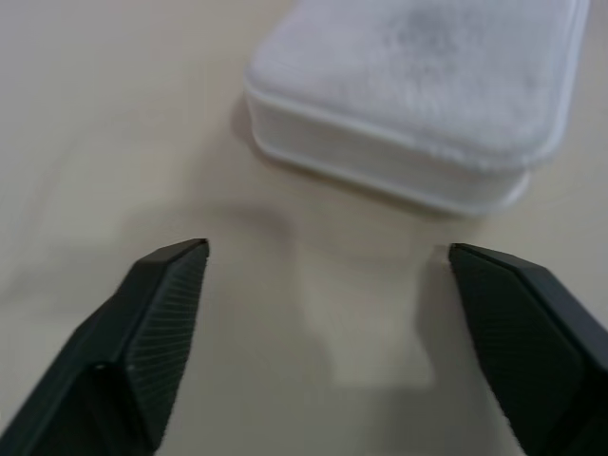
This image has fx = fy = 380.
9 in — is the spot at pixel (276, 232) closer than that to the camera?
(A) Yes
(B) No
A
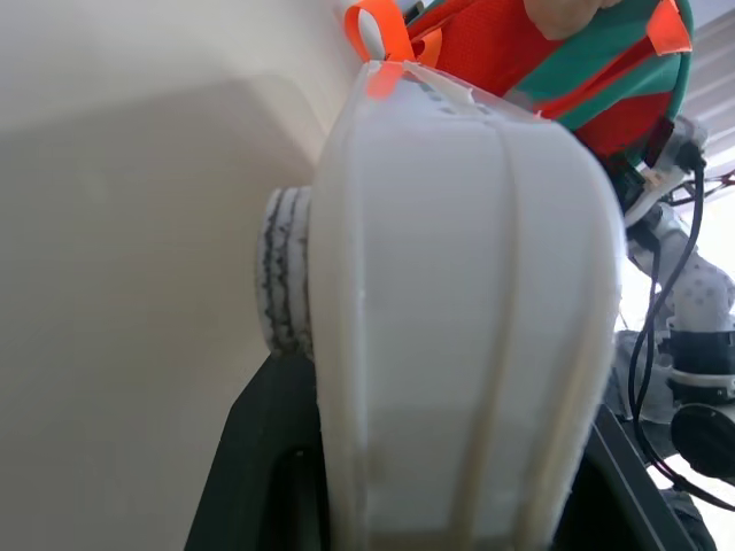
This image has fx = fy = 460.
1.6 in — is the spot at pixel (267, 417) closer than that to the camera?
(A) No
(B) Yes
A
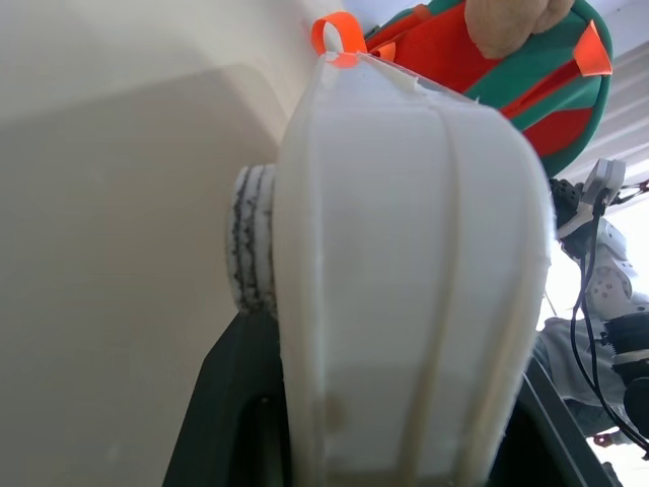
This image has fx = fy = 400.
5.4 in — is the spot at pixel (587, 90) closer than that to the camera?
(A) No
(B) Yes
A
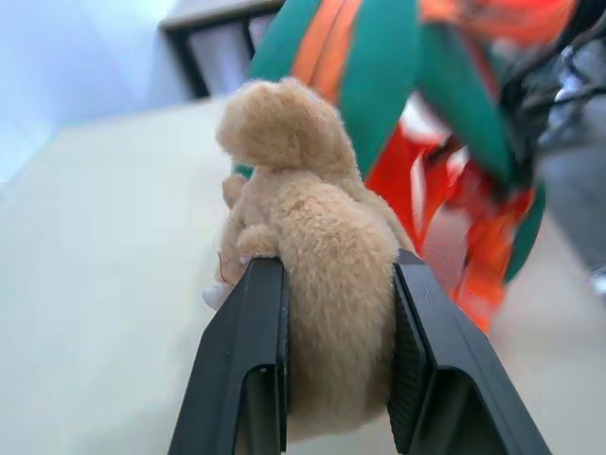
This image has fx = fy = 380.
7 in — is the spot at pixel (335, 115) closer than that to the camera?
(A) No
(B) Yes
B
